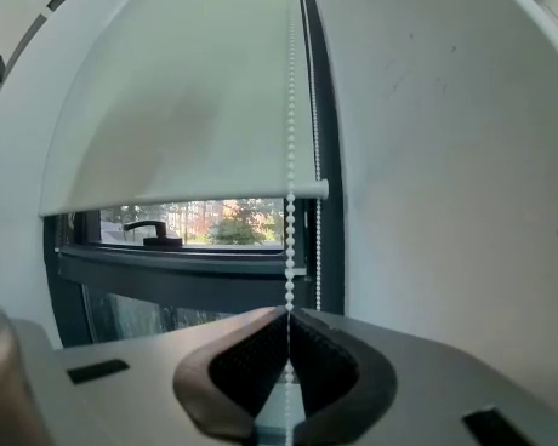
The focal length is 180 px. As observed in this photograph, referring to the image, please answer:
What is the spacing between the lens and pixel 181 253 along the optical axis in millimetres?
312

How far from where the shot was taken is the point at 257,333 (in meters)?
0.079

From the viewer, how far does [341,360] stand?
0.061m

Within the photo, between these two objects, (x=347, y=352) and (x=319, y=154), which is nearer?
(x=347, y=352)

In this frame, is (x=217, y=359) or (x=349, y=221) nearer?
(x=217, y=359)

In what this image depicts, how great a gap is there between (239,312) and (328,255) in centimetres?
17.8

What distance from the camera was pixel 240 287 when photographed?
287mm

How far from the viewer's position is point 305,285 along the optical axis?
10.89 inches

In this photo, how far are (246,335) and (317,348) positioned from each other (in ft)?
0.112

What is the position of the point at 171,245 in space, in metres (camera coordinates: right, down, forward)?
(-0.254, 0.053, 0.402)

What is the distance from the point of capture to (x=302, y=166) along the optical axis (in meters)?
0.224

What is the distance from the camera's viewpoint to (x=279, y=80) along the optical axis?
0.231 m

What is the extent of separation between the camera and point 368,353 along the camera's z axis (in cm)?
5.7

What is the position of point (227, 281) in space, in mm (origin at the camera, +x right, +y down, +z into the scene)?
(-85, 96, 290)

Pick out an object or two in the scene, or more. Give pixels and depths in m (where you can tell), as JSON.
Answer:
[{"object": "blind", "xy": [182, 95], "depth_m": 0.245}, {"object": "window", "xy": [194, 230]}]

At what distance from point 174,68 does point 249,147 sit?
239 millimetres

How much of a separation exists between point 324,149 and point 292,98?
88 mm
